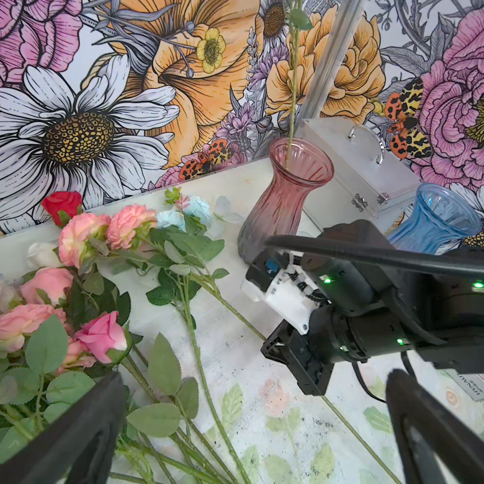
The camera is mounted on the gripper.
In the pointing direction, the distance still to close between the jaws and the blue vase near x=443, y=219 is thirty-two centimetres.
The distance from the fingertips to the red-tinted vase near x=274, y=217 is thirty-five centimetres.
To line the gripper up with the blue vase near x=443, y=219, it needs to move twenty-eight centimetres to the right.
